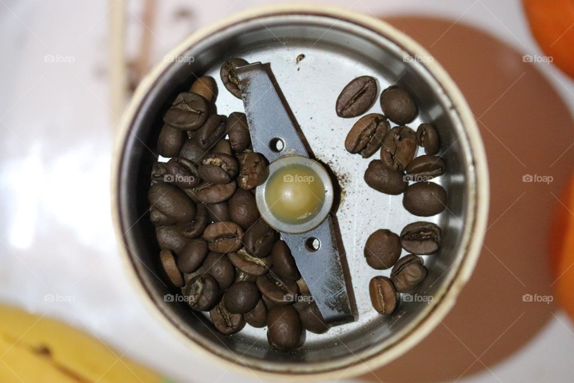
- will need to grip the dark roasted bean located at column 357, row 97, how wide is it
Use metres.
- 0.007 m.
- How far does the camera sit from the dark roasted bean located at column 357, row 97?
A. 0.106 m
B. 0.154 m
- B
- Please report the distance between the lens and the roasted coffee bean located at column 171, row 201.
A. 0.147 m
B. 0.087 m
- A
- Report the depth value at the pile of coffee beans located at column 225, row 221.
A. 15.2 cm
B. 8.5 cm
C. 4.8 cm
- A
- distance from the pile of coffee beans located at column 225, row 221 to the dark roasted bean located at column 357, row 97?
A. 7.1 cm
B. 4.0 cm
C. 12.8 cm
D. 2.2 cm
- B
